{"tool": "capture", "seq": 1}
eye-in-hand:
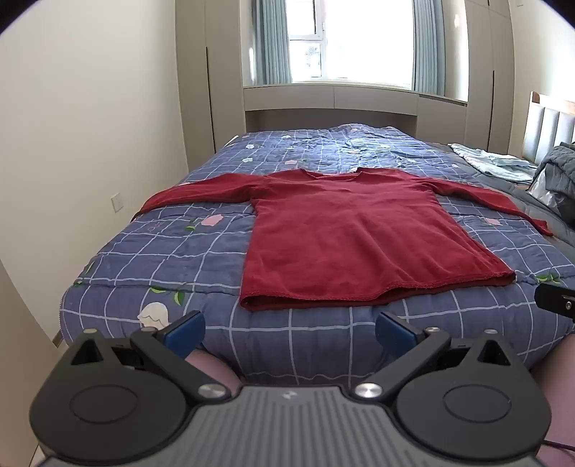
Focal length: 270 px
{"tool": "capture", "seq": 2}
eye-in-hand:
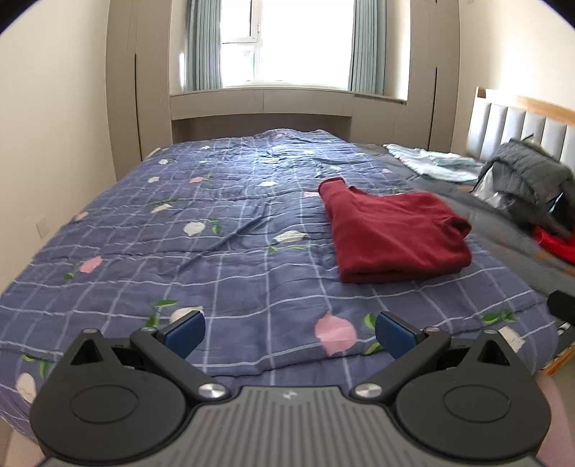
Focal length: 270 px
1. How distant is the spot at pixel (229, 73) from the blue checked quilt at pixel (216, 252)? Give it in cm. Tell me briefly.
It's about 242.2 centimetres.
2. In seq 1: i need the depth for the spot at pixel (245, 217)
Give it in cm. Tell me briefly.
Around 49.5 centimetres.
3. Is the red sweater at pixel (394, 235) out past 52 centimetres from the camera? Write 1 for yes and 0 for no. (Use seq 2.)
0
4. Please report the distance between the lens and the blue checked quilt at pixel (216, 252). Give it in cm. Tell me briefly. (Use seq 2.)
Maybe 43.5 centimetres.
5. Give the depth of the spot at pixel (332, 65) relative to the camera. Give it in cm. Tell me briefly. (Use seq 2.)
Around 215.1 centimetres.
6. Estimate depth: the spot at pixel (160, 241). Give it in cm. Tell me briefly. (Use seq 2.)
The spot at pixel (160, 241) sits about 45.4 centimetres away.
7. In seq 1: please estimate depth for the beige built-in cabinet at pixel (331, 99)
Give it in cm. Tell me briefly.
About 184.8 centimetres.
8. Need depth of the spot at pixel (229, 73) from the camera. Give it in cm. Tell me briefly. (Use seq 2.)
210.3 centimetres, roughly.
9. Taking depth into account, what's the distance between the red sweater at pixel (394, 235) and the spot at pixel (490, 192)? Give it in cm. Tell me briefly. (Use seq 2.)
Looks like 70.8 centimetres.
